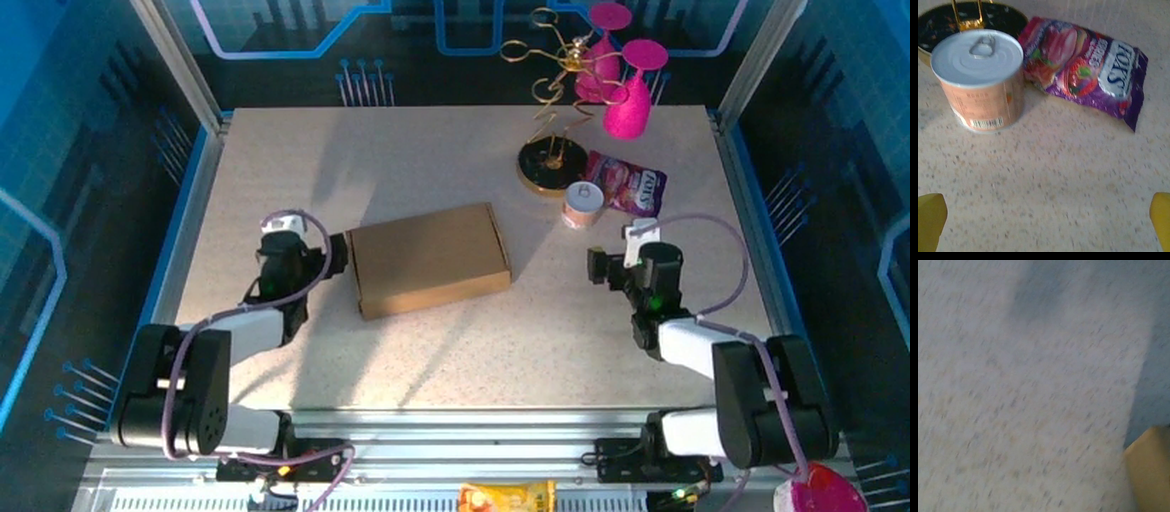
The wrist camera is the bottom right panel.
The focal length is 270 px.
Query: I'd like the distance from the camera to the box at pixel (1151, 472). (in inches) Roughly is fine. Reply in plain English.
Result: From the lens, the box at pixel (1151, 472) is about 6 inches away.
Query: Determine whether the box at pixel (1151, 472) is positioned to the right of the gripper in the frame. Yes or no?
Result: yes
